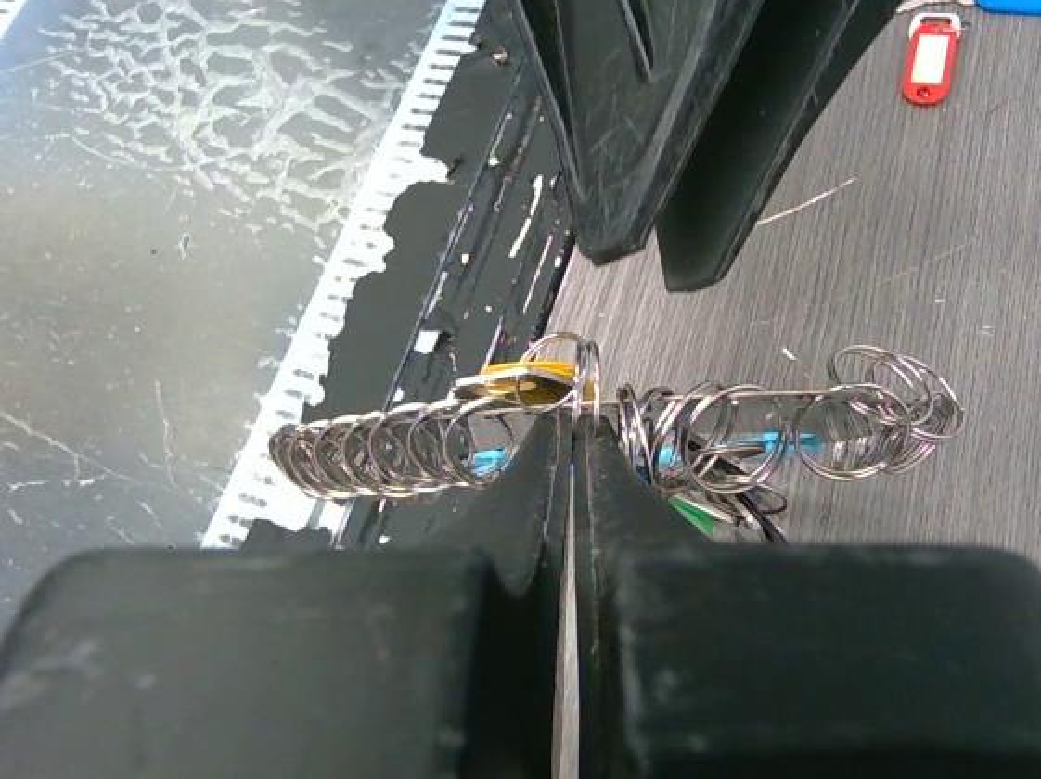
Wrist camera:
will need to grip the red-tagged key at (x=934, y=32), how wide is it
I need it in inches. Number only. 0.9
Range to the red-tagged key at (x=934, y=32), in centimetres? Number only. 37.3
